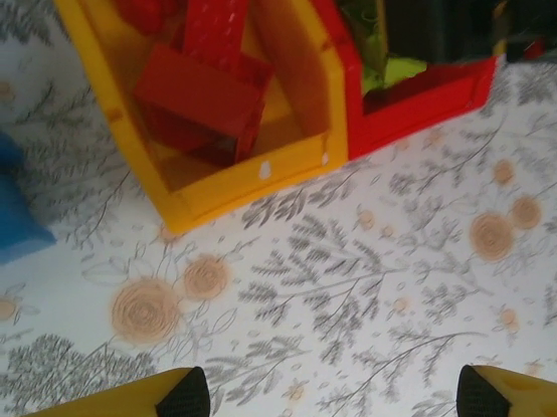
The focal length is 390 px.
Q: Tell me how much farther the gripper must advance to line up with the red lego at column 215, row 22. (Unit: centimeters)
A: roughly 18.5 centimeters
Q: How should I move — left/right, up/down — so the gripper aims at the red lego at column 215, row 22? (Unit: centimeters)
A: left 6.5 centimeters, up 8.8 centimeters
